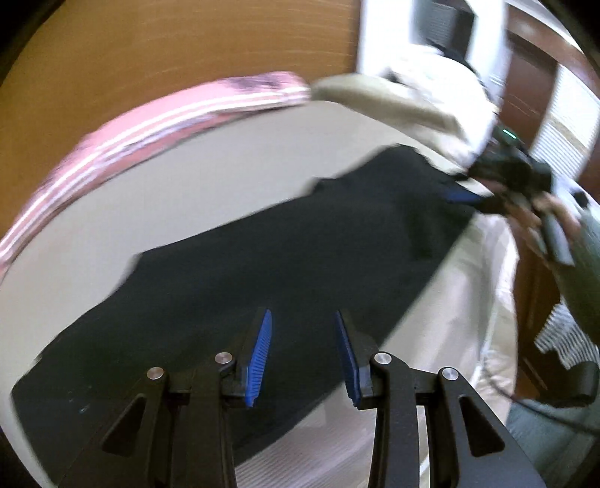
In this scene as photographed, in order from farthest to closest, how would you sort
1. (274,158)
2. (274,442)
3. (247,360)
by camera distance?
(274,158), (274,442), (247,360)

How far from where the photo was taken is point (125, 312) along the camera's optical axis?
0.579ft

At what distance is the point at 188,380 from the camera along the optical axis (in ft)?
0.218

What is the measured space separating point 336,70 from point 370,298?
83.6 centimetres

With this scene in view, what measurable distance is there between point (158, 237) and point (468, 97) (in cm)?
122.2

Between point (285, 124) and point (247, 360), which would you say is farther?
point (285, 124)

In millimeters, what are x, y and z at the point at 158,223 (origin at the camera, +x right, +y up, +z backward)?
(-188, 39, -261)

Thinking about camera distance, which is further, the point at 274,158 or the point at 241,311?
the point at 274,158

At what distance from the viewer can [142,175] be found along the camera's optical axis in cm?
32.3

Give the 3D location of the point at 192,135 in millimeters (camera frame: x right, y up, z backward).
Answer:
(-230, 249, -402)

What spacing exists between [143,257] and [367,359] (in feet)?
0.828

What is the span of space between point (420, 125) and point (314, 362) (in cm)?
81.3

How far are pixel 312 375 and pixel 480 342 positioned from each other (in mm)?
188

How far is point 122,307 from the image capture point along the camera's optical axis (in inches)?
7.01

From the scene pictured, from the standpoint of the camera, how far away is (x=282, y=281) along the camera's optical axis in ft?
0.715

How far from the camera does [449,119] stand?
59.6 centimetres

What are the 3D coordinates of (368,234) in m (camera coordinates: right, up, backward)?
(0.077, 0.022, -0.258)

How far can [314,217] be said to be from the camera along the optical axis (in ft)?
0.886

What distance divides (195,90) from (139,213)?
1.007 feet

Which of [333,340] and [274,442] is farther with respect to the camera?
[333,340]

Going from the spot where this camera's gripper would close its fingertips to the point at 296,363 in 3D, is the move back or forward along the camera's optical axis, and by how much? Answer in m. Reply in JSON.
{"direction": "forward", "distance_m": 0.043}

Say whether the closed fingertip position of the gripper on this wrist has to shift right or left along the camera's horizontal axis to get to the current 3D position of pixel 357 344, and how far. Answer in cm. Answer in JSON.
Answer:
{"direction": "right", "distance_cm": 2.3}

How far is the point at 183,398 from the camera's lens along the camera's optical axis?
2.40 inches

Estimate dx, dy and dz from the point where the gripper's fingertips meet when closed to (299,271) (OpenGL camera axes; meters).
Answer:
(-0.001, 0.018, -0.096)

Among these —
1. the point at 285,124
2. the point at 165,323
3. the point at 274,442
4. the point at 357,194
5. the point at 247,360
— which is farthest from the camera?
the point at 285,124

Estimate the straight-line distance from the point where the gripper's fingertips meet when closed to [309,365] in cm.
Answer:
7.0

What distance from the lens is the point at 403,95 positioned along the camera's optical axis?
588 mm
